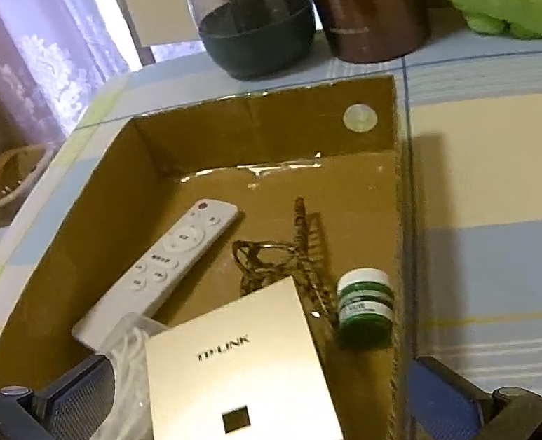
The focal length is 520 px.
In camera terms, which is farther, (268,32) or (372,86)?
(268,32)

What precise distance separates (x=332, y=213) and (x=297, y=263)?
5.3cm

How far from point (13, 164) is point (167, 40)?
3.144 ft

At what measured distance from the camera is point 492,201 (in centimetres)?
31.5

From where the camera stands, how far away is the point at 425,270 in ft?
0.969

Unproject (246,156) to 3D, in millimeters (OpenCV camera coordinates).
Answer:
(-19, -51, 416)

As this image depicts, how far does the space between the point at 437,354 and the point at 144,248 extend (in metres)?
0.227

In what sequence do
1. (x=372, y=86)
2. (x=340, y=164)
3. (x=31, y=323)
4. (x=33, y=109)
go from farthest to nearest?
(x=33, y=109)
(x=340, y=164)
(x=372, y=86)
(x=31, y=323)

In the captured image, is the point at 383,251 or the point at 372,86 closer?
the point at 383,251

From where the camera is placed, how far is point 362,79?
14.11 inches

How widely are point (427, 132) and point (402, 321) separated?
8.46 inches

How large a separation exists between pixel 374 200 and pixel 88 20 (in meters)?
1.445

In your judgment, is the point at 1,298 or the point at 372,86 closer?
the point at 372,86

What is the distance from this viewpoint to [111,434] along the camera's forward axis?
245mm

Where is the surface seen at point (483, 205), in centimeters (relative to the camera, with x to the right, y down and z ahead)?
(13.6, -1.0, 31.6)

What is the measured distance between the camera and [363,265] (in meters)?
0.310

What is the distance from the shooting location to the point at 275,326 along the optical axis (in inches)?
9.39

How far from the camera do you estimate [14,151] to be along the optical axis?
190.6 centimetres

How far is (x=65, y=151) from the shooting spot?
562 millimetres

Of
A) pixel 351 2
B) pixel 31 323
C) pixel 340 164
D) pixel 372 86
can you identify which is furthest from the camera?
pixel 351 2

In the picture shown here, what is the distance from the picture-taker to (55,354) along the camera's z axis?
0.969 feet

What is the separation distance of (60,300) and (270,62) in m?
0.328

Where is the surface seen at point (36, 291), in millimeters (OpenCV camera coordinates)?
(-141, 43, 291)
